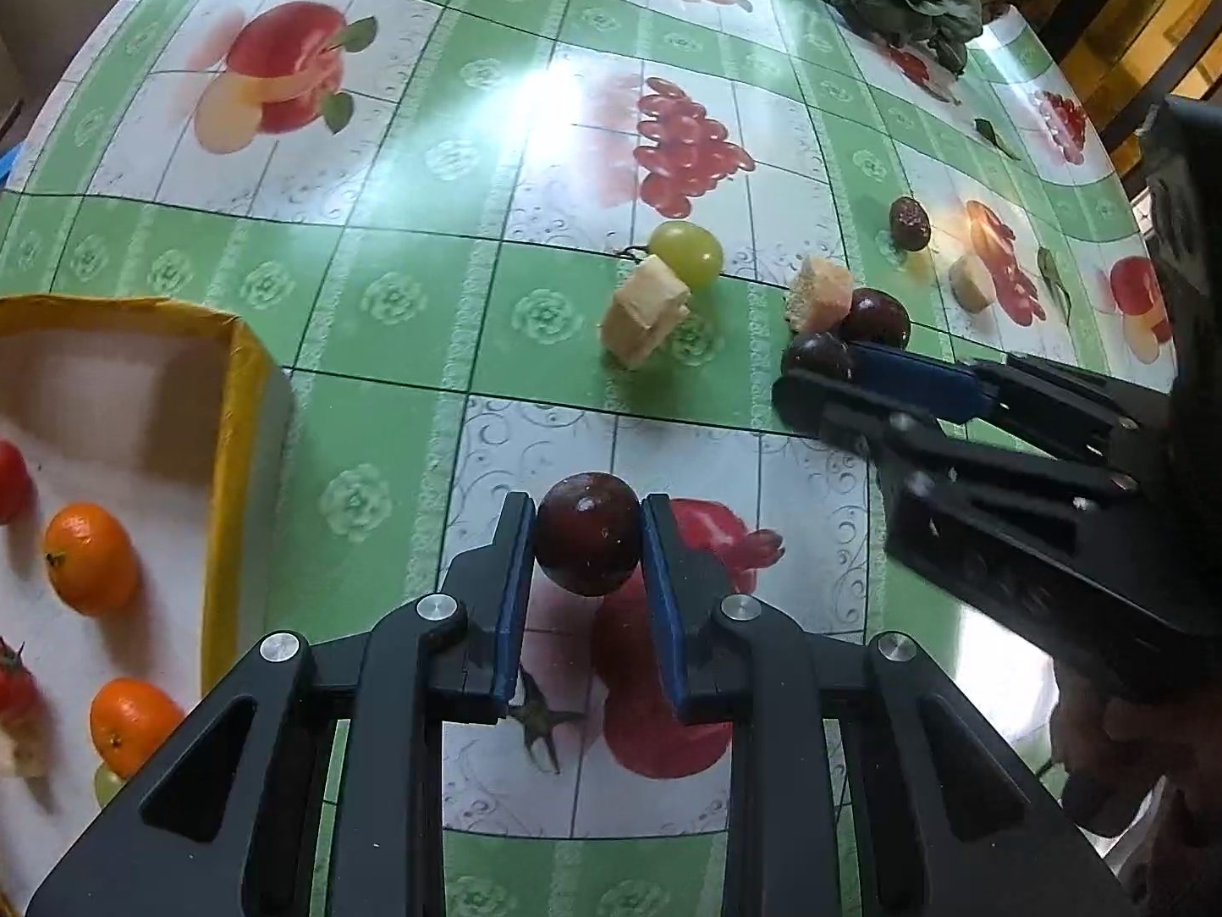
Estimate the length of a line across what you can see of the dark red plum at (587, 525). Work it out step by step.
Actual span ≈ 2.9 cm
Opposite edges: (587, 472), (587, 597)
Span in pixels = 597 − 472 = 125 px
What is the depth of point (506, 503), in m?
0.115
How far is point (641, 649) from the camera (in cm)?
13.8
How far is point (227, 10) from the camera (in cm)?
16.4
